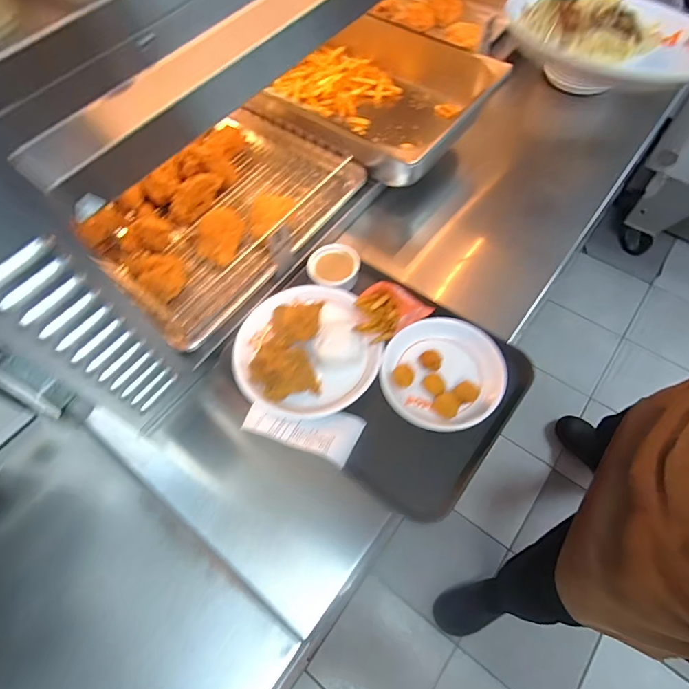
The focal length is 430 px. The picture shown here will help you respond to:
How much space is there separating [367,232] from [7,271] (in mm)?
629

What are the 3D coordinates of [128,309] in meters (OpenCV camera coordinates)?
(-0.243, -0.040, 0.485)

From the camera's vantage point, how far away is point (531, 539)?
48.88 inches

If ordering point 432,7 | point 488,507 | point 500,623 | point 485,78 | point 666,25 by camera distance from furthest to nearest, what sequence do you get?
point 488,507, point 500,623, point 432,7, point 485,78, point 666,25

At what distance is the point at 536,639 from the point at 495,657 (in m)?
0.122

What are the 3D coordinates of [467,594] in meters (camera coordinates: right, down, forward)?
(0.346, 0.700, 1.186)

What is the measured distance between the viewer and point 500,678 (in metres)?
1.090

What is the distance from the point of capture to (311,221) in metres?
0.761

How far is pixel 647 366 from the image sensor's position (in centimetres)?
148.1

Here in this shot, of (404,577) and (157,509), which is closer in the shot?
(157,509)

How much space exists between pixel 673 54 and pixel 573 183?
72.8 cm

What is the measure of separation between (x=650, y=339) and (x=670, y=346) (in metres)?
0.064

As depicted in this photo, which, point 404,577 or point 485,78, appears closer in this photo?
point 485,78

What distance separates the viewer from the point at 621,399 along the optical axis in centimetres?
141.9

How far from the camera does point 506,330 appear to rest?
134.4 cm

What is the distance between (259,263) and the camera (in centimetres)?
69.7

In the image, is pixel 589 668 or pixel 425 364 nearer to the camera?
pixel 425 364

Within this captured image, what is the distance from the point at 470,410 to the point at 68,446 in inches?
25.08

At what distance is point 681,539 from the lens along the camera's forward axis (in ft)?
1.491

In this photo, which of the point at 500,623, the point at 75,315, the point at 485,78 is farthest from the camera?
the point at 500,623

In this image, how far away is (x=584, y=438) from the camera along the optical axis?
1.341 m

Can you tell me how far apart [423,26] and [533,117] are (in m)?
0.333

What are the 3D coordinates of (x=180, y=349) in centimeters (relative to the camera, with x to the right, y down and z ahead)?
(-23.8, 0.7, 62.3)
